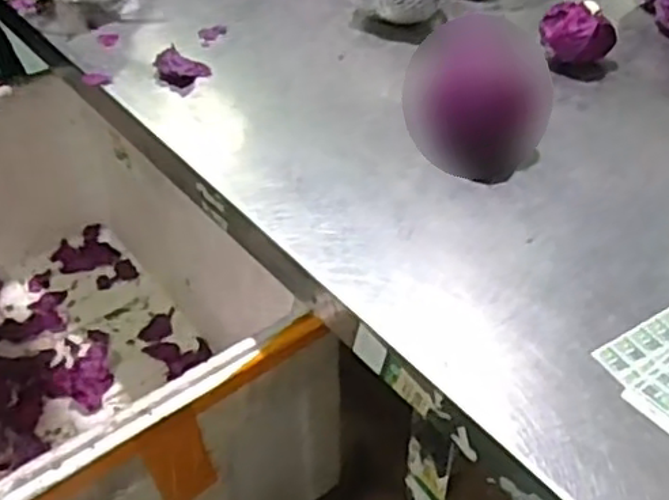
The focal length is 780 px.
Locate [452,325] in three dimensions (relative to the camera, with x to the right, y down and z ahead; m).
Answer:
(0.098, 0.062, 0.649)

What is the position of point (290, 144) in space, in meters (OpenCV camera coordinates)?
(-0.046, -0.112, 0.836)

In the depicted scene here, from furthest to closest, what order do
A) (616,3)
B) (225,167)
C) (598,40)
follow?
1. (616,3)
2. (598,40)
3. (225,167)

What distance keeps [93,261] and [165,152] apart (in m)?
0.56

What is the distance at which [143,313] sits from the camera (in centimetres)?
127.4

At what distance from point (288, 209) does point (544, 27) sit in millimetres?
432

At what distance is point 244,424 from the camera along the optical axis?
0.85 metres

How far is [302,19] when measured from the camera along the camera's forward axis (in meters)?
1.04

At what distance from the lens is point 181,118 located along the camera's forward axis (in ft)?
2.85

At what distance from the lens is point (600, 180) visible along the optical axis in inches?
30.71

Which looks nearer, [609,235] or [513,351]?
[513,351]

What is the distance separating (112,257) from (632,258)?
0.91 m

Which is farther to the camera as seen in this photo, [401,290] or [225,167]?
[225,167]

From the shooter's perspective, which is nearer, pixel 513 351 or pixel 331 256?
pixel 513 351

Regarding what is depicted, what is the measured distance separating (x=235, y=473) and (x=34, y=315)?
51.0cm

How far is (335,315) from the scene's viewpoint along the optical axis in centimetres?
69.6

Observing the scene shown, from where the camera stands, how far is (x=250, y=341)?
81.1cm

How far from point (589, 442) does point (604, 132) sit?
0.41m

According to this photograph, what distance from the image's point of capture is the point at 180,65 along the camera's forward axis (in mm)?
922

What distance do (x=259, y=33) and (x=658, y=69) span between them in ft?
1.71

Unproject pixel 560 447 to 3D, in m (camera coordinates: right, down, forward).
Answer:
(0.165, 0.143, 0.567)

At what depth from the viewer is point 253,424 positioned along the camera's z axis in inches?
34.09

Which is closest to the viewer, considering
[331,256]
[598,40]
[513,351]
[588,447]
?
[588,447]
